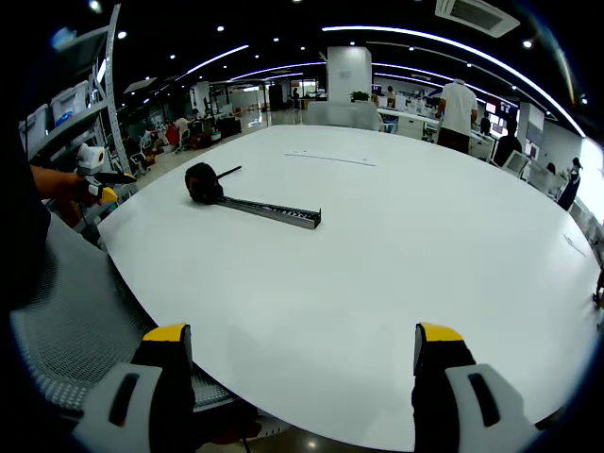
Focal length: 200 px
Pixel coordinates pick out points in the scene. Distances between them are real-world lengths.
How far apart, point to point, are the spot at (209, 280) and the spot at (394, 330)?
23.8 cm
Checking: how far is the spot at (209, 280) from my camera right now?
24.3 cm
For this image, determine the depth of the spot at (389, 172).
49.8 cm
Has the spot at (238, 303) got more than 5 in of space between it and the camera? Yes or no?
yes
